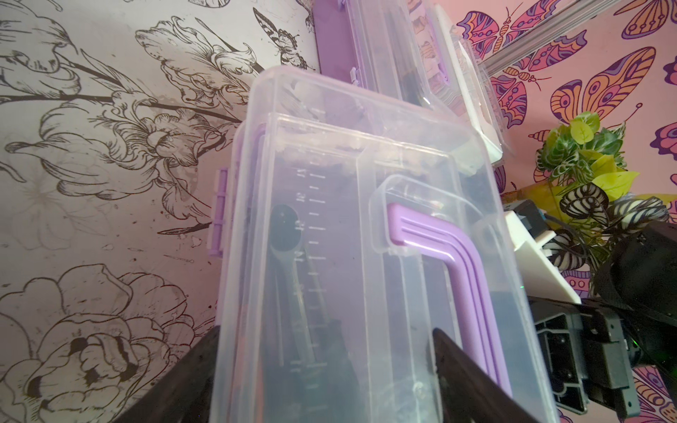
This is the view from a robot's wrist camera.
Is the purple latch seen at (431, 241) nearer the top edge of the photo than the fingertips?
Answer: yes
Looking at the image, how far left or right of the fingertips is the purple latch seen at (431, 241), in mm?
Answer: 56 mm right
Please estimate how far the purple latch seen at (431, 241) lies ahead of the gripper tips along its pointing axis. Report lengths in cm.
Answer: 4.3 cm
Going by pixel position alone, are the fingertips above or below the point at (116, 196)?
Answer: below
